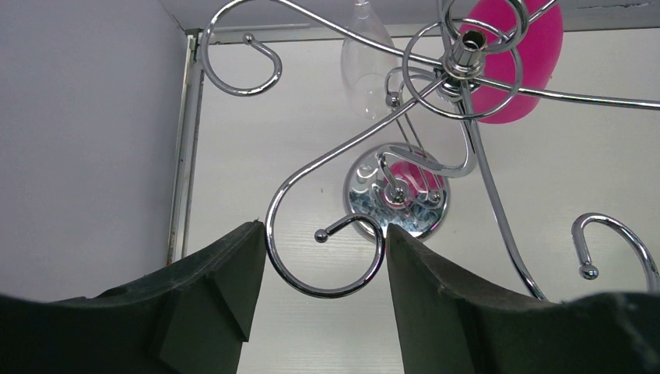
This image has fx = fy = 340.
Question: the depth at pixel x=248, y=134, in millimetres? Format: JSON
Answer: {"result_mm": 517}

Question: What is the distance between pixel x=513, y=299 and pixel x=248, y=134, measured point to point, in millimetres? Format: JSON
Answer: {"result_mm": 492}

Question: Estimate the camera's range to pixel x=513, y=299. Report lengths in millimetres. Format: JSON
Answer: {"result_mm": 67}

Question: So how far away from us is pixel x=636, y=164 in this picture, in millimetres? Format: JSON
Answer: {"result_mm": 459}

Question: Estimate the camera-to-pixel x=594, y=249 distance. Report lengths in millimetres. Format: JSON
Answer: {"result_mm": 441}

